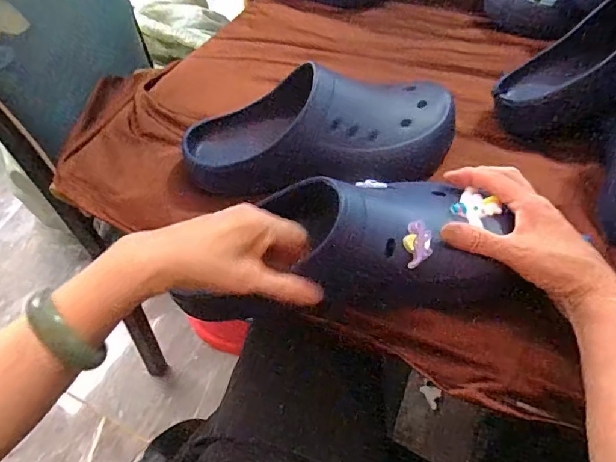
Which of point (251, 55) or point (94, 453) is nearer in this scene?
point (251, 55)

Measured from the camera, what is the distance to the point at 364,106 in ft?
1.610

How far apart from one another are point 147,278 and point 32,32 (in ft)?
1.334

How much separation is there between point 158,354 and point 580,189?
0.835m

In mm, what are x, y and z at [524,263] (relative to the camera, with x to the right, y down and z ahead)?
(158, 24, 352)

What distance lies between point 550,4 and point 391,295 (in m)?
0.509

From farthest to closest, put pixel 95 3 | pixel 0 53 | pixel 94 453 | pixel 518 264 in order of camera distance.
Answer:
1. pixel 94 453
2. pixel 95 3
3. pixel 0 53
4. pixel 518 264

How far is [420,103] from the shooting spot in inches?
20.21

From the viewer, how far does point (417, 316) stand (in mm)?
408

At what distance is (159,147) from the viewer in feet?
1.903

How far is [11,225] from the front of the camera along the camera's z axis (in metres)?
1.343

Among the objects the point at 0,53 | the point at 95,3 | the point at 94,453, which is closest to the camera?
the point at 0,53

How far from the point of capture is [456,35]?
2.349 ft

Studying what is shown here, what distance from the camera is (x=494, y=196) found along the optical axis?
39.6 centimetres

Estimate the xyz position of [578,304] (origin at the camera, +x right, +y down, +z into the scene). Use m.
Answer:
(0.191, 0.052, 0.340)

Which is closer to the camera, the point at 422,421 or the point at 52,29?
the point at 52,29

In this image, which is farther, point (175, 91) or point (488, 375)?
point (175, 91)

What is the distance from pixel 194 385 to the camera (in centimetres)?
101.7

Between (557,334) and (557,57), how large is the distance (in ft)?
1.045

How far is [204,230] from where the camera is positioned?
0.348m

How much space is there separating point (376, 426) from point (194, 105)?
1.483 ft

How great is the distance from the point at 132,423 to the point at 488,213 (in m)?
0.851

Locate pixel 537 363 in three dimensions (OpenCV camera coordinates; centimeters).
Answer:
(17.9, 10.3, 37.6)
